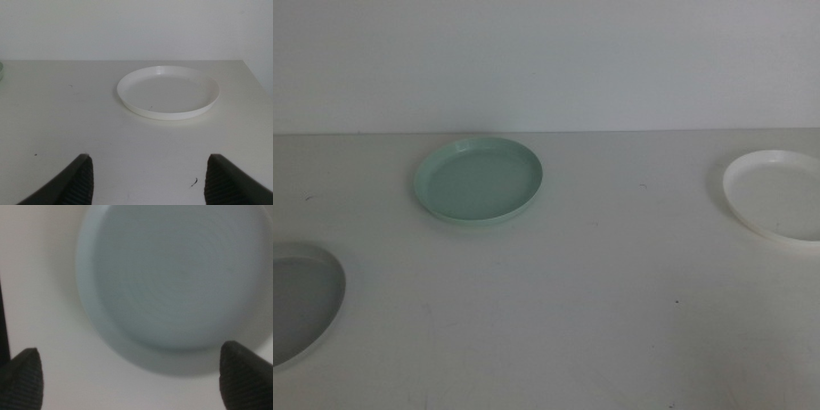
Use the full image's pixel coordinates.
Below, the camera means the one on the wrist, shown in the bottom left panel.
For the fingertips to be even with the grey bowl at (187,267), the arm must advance 0.146 metres.
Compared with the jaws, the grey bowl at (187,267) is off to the right.
